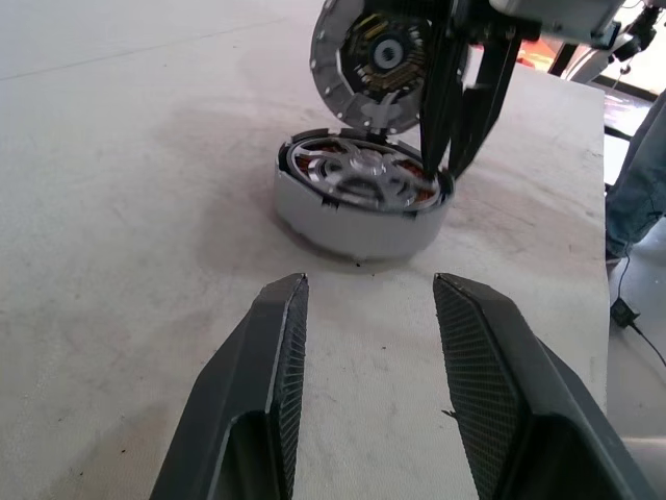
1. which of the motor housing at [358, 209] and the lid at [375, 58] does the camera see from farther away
The lid lies farther out.
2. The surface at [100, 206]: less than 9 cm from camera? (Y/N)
N
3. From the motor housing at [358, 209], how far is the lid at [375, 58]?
I get 8 cm.
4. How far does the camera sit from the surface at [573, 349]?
Around 19 cm.
